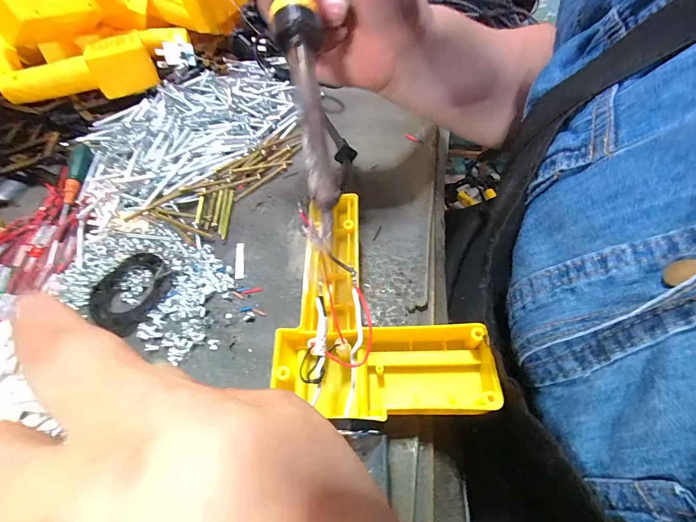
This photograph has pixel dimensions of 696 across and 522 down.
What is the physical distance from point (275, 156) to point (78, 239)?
0.591 feet

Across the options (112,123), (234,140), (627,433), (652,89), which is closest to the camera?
(627,433)

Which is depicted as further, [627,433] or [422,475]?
[422,475]

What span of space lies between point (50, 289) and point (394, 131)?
0.322 metres

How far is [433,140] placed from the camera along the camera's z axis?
0.309m

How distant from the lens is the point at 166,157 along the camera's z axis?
0.308 meters

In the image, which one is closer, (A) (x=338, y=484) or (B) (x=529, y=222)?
(A) (x=338, y=484)

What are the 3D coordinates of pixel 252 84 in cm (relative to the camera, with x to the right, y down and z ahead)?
(-11.1, -20.5, 38.1)

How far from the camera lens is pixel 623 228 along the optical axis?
0.131 m

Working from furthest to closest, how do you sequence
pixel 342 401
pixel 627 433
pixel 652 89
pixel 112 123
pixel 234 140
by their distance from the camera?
pixel 112 123 > pixel 234 140 > pixel 342 401 > pixel 652 89 > pixel 627 433

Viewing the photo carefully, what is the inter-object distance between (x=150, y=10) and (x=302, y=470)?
63.1 centimetres

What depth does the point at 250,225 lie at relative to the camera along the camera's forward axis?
0.265 meters

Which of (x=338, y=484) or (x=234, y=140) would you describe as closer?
(x=338, y=484)

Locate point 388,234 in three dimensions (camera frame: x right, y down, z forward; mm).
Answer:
(31, -20, 253)

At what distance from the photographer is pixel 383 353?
0.622ft

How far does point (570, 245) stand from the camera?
144mm

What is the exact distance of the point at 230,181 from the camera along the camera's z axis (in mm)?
291

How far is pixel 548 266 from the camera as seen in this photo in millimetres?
152

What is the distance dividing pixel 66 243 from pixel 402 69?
29.6cm

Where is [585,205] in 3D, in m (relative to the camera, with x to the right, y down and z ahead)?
(0.103, -0.024, 0.142)

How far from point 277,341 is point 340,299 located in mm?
44

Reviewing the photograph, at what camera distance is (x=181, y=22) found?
1.602ft

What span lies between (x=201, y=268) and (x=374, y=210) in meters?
0.141
